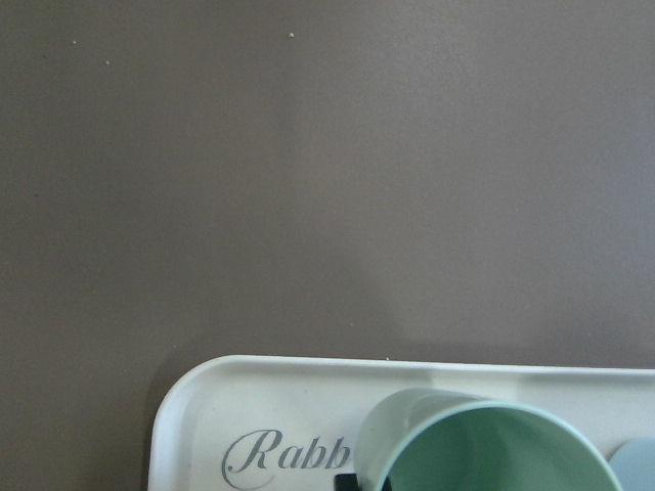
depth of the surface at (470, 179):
0.247 metres.
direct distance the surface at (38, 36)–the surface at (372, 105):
0.160 metres.
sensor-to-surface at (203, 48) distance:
0.230 metres.
